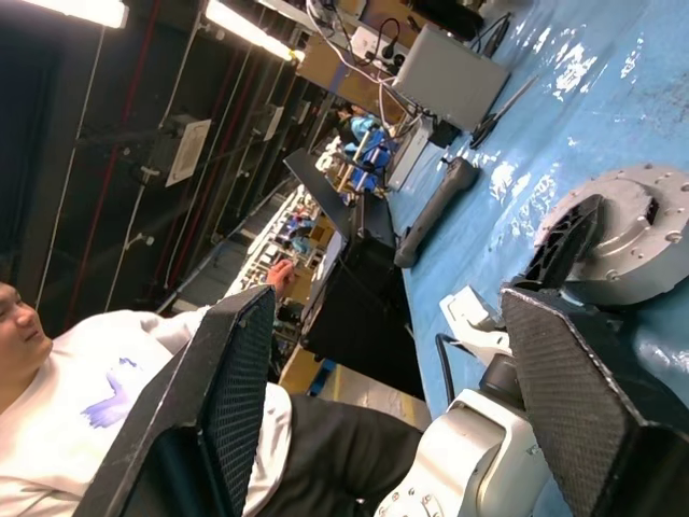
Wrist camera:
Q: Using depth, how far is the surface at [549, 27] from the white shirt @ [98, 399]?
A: 96.2 centimetres
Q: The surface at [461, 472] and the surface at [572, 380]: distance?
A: 14.3 centimetres
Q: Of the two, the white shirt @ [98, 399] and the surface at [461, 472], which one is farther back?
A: the white shirt @ [98, 399]
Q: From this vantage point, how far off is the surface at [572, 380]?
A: 7.3 centimetres
